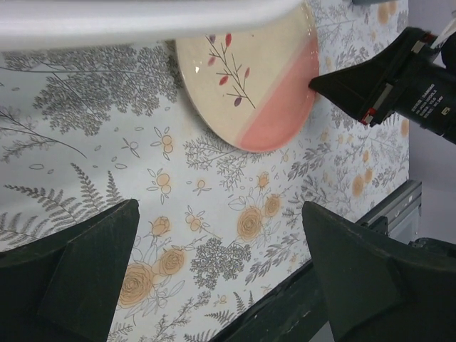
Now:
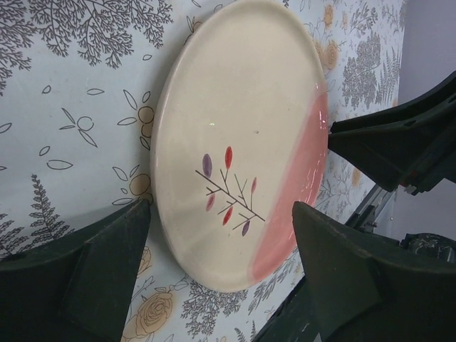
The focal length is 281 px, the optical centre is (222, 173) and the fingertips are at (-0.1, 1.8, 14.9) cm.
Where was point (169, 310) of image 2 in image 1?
[182, 262]
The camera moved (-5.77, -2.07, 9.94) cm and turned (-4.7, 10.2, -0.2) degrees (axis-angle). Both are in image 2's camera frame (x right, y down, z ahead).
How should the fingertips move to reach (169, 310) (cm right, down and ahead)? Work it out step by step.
In image 1: (182, 262)
Lens distortion: small
Without the rotation = (182, 262) rotated by (4.7, -10.2, 0.2) degrees = (130, 240)
Disparity in y = 240 - 310 = -70 px
Pixels from centre = 240 - 173 = 67 px
Depth = (focal length * move down - pixels from centre * move ahead) / disparity = (281 * (-2.07) - 67 * 9.94) / (-70) = (-581.67 - 665.98) / (-70) = -1247.65 / (-70) = 17.8 cm
Right of the camera = (x - centre x) * depth / focal length = (169 - 222) * 17.8 / 281 = -3.4 cm
Down from the camera = (y - centre y) * depth / focal length = (310 - 173) * 17.8 / 281 = 8.7 cm
Offset = (right, down, depth) - fingertips = (-3.4, 8.7, 17.8) - (-0.1, 1.8, 14.9) = (-3.3, 6.9, 2.9) cm
Would closing now pinch that exact spot? no
